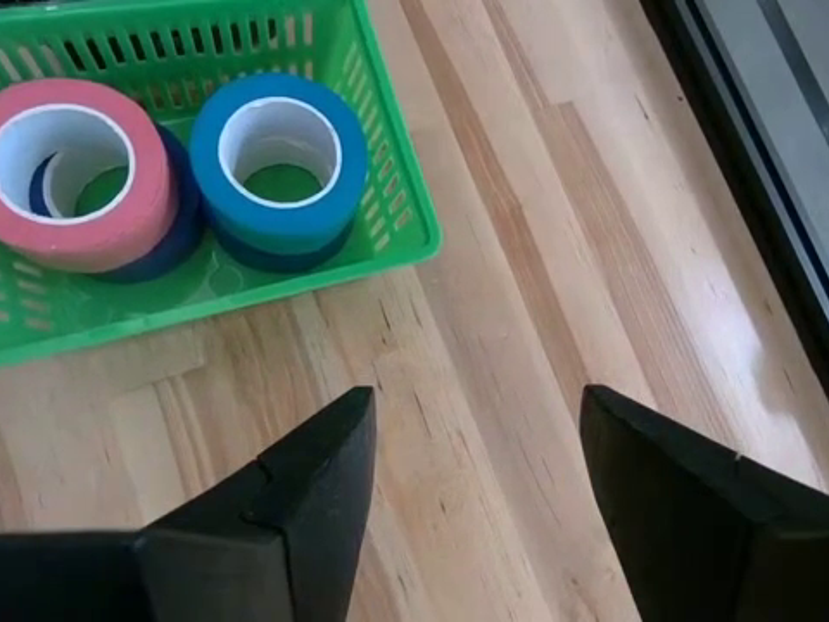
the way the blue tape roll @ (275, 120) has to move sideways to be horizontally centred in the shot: right.
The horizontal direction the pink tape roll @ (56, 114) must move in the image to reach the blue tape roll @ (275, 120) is right.
